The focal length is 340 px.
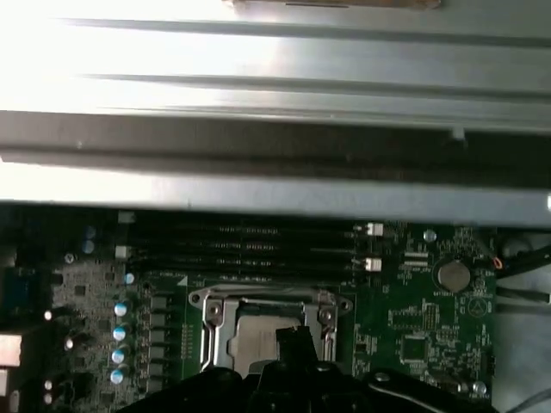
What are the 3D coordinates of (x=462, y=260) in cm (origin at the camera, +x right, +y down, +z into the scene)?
(11.9, 3.2, 21.3)

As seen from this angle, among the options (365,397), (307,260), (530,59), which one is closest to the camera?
(365,397)

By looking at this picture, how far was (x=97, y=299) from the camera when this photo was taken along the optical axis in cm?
21.6

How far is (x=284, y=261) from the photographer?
214 mm

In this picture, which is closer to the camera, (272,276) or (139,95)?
(272,276)

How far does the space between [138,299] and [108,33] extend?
19.0 centimetres

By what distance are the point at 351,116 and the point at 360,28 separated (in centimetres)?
6.3

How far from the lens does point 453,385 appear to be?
0.20 meters

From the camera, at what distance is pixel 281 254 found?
21.4 cm

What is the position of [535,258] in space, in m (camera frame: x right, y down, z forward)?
(0.174, 0.032, 0.224)

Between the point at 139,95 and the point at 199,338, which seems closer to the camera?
the point at 199,338

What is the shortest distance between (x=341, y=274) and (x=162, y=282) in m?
0.11

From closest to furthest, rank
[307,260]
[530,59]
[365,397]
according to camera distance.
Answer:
1. [365,397]
2. [307,260]
3. [530,59]

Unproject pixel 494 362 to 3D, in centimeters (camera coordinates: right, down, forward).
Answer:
(13.7, 9.5, 20.9)

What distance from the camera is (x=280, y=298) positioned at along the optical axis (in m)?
0.21

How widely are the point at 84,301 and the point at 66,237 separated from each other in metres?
0.04

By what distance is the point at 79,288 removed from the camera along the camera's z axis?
215mm

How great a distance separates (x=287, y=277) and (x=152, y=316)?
86mm

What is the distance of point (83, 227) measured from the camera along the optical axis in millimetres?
215

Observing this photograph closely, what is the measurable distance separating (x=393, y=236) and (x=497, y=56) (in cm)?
15.4

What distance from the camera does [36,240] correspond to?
0.21 metres

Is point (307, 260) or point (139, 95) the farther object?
point (139, 95)

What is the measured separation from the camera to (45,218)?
21.7 cm
